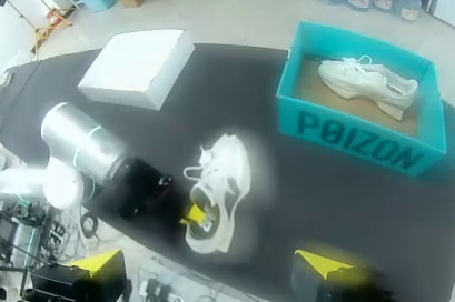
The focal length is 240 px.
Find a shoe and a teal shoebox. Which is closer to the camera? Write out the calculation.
Shoe: at (223, 172), depth ≈ 52.7 cm
Teal shoebox: at (314, 116), depth ≈ 45.2 cm
Depths: 45.2 < 52.7
Closer: teal shoebox
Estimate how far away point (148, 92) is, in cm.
65.5
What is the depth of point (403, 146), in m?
0.369
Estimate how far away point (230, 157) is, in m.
0.548
